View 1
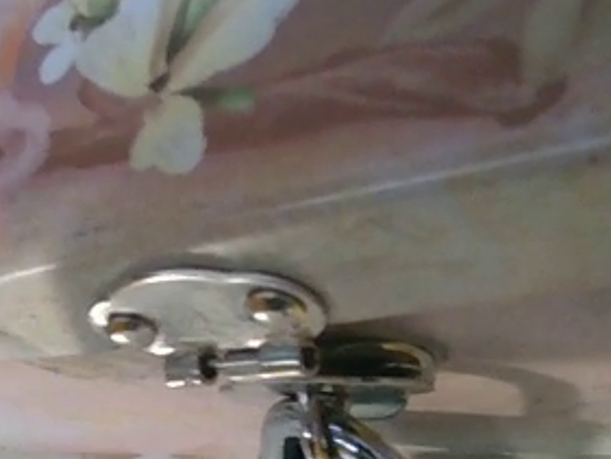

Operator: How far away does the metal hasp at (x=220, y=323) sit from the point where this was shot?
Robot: Around 72 millimeters
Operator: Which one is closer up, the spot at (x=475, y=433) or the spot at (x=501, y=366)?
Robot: The spot at (x=501, y=366)
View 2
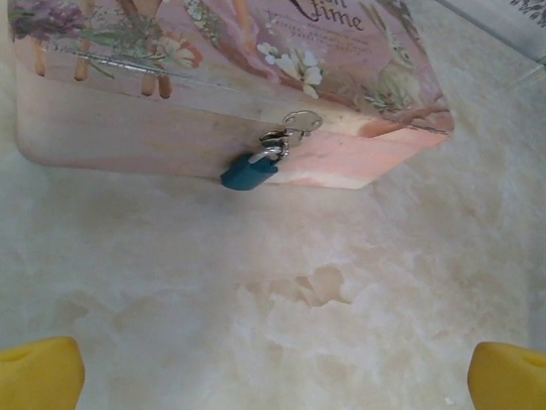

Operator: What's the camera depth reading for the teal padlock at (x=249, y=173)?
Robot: Around 220 millimeters
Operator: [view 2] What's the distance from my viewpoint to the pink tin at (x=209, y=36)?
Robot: Around 172 millimeters
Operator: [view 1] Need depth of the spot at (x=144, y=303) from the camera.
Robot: Around 71 millimeters
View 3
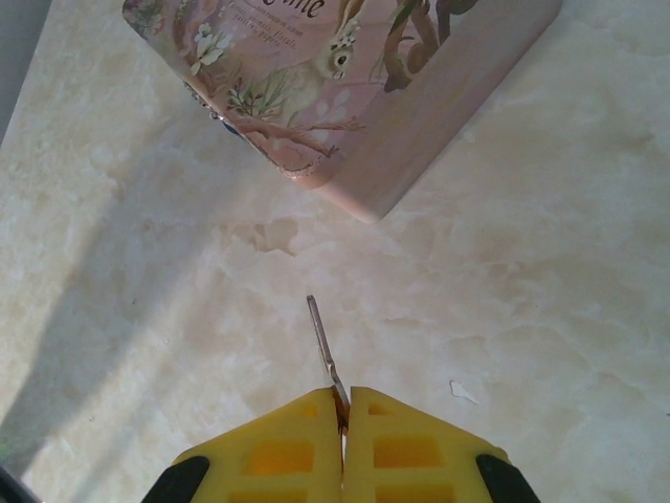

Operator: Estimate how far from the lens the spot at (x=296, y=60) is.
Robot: Around 207 millimeters
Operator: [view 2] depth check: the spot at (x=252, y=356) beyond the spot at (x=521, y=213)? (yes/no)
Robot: No
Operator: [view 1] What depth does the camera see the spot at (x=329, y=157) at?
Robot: Around 59 millimeters
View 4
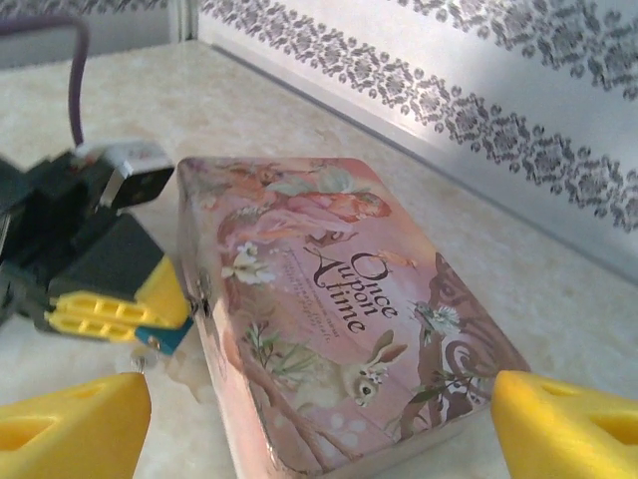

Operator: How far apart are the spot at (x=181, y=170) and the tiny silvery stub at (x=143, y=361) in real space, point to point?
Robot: Around 148 millimeters
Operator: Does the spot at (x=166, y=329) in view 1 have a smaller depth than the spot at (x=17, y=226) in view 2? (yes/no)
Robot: Yes
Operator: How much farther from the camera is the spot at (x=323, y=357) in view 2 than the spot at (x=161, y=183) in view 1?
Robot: 168 millimeters
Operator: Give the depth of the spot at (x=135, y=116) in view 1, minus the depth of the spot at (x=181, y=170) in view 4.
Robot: -235 millimeters
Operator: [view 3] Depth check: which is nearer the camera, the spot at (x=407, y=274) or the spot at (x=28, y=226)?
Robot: The spot at (x=407, y=274)
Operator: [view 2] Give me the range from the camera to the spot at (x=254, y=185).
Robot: Around 233 millimeters
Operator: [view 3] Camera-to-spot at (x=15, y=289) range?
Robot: Around 462 millimeters
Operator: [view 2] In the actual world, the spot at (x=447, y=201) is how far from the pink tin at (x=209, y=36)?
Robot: Around 290 millimeters
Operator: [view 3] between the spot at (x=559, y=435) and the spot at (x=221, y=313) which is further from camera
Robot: The spot at (x=221, y=313)
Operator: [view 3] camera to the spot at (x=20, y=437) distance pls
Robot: Around 397 millimeters
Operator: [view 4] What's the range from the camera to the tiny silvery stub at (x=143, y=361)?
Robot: Around 287 millimeters
